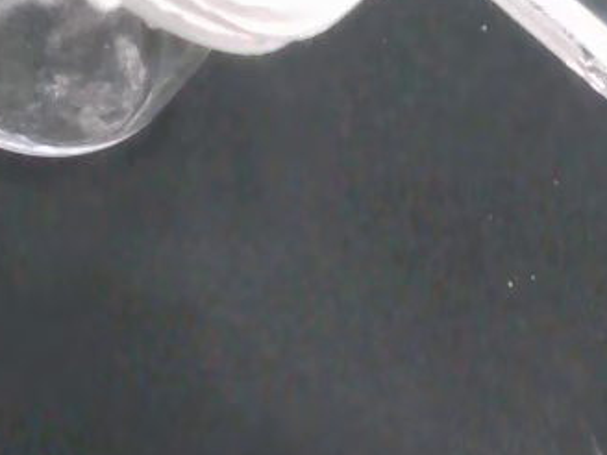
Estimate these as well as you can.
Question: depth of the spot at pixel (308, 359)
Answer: 25.9 cm.

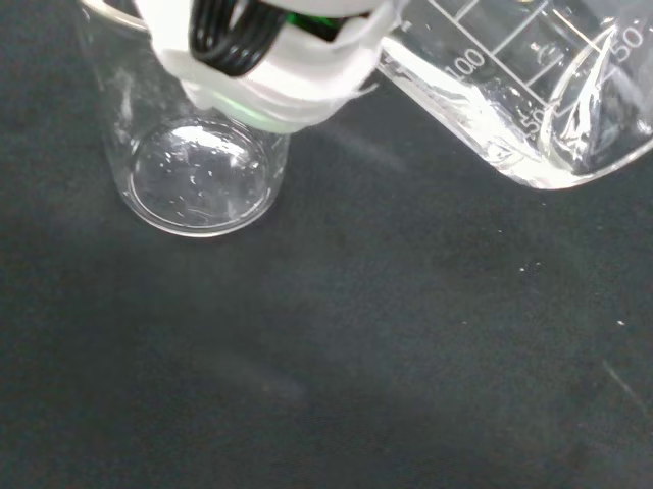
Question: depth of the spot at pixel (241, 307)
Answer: 22.0 cm.

